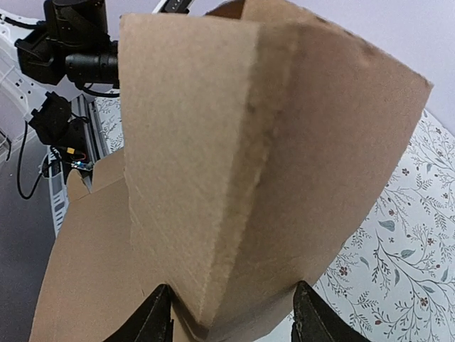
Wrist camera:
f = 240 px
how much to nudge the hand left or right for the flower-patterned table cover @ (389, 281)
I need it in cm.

24.8 to the right

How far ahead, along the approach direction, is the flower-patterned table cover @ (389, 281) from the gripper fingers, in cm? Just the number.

12.7

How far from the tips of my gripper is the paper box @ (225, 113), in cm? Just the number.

8.1

